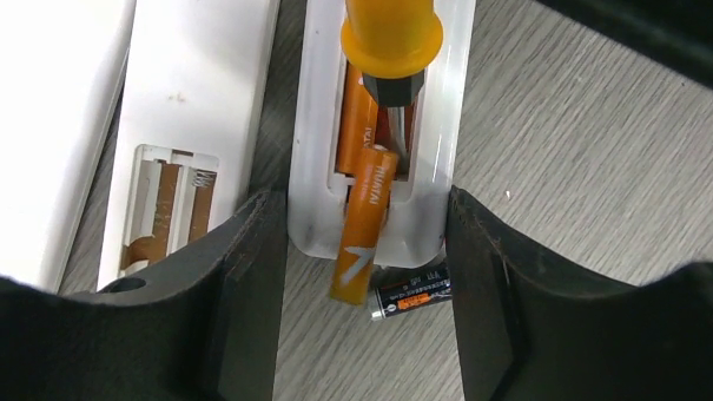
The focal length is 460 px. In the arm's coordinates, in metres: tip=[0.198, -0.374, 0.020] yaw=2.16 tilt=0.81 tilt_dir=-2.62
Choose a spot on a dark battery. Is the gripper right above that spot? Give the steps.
Dark battery: pixel (413, 295)
Where the gripper would land: (367, 198)
Error right in the image ~ 0.015 m
Error up in the image ~ -0.033 m
Image right, in the arm's axes = (cos(yaw), sin(yaw)) = (cos(2.16), sin(2.16)) = (-0.556, 0.831)
Image up, in the arm's axes = (-sin(yaw), cos(yaw)) = (-0.831, -0.556)
Move = error right * image right + error up * image up = 0.015 * (-0.556, 0.831) + (-0.033) * (-0.831, -0.556) = (0.019, 0.031) m
Goal = tip + move = (0.198, -0.374) + (0.019, 0.031) = (0.217, -0.343) m
Distance to move = sqrt(0.019**2 + 0.031**2) = 0.036 m
Lined up (within 0.02 m)? 0.036 >= 0.02, so no
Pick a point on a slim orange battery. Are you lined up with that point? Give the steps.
Slim orange battery: pixel (363, 238)
Where the gripper would land: (367, 198)
Error right in the image ~ -0.003 m
Error up in the image ~ -0.008 m
Image right, in the arm's axes = (cos(yaw), sin(yaw)) = (cos(2.16), sin(2.16)) = (-0.556, 0.831)
Image up, in the arm's axes = (-sin(yaw), cos(yaw)) = (-0.831, -0.556)
Move = error right * image right + error up * image up = -0.003 * (-0.556, 0.831) + (-0.008) * (-0.831, -0.556) = (0.008, 0.002) m
Goal = tip + move = (0.198, -0.374) + (0.008, 0.002) = (0.206, -0.372) m
Distance to move = sqrt(0.008**2 + 0.002**2) = 0.008 m
Lined up (within 0.02 m)? 0.008 < 0.02, so yes
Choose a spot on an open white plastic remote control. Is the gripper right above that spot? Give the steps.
Open white plastic remote control: pixel (310, 92)
Where the gripper would land: (367, 198)
Error right in the image ~ -0.017 m
Error up in the image ~ 0.033 m
Image right, in the arm's axes = (cos(yaw), sin(yaw)) = (cos(2.16), sin(2.16)) = (-0.556, 0.831)
Image up, in the arm's axes = (-sin(yaw), cos(yaw)) = (-0.831, -0.556)
Move = error right * image right + error up * image up = -0.017 * (-0.556, 0.831) + 0.033 * (-0.831, -0.556) = (-0.018, -0.032) m
Goal = tip + move = (0.198, -0.374) + (-0.018, -0.032) = (0.180, -0.406) m
Distance to move = sqrt((-0.018)**2 + (-0.032)**2) = 0.037 m
Lined up (within 0.02 m)? 0.037 >= 0.02, so no
